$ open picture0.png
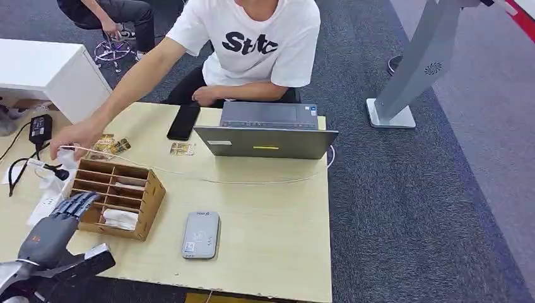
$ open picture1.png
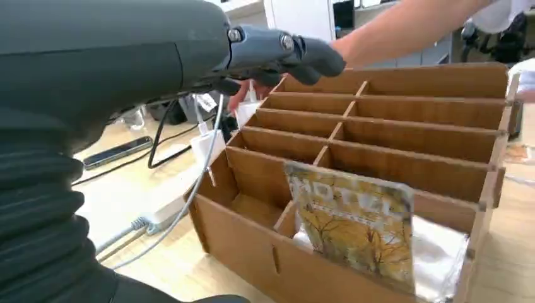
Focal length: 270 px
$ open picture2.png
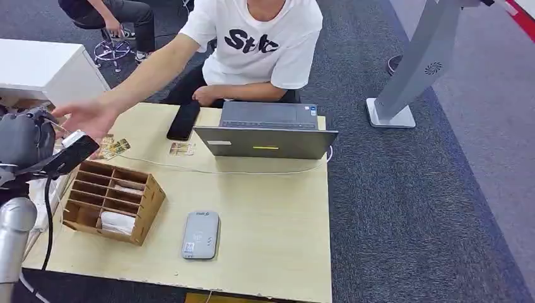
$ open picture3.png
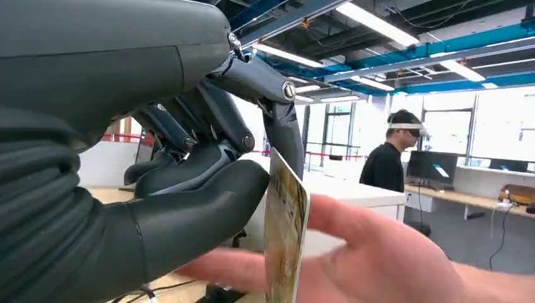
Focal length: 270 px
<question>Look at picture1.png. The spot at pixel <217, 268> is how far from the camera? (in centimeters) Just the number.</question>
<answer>23.8</answer>
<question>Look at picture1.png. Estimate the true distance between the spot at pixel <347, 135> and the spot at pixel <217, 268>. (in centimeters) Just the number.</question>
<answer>16.1</answer>
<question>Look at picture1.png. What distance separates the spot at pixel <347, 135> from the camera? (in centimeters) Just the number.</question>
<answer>21.7</answer>
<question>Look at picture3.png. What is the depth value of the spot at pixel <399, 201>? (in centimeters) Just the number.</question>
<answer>43.4</answer>
